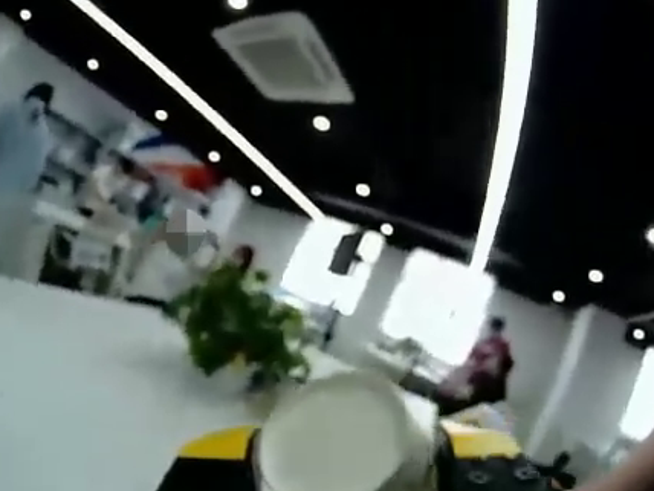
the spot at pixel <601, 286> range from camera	3.7 m
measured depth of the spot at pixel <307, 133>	4.0 m
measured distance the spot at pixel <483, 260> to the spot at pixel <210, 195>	5.0 m
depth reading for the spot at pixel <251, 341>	0.7 m
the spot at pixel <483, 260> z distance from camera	4.7 m
